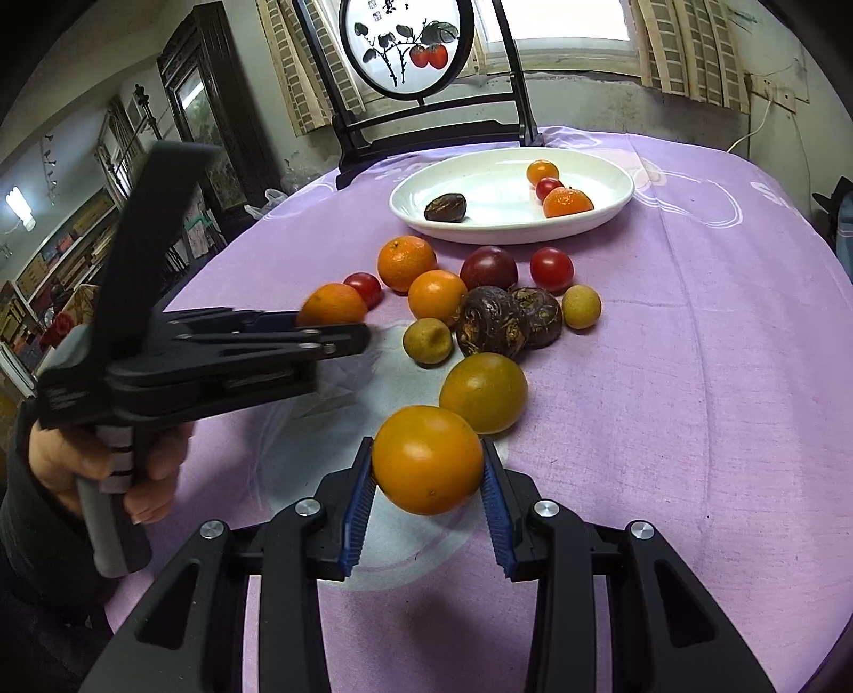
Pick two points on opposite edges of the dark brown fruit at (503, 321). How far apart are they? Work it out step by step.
Real size ~ 3.7 cm
Edges: (459, 320), (528, 323)
Apparent size = sqrt((528 - 459)**2 + (323 - 320)**2) = 69 px
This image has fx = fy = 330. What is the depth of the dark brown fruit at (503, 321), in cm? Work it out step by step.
Depth = focal length * real size / apparent size = 330 * 3.7 / 69 = 17.7 cm
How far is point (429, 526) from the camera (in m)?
0.136
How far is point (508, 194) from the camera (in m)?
0.320
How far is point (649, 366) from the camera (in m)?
0.154
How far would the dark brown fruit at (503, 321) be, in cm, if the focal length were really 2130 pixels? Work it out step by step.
Depth = focal length * real size / apparent size = 2130 * 3.7 / 69 = 114.2 cm
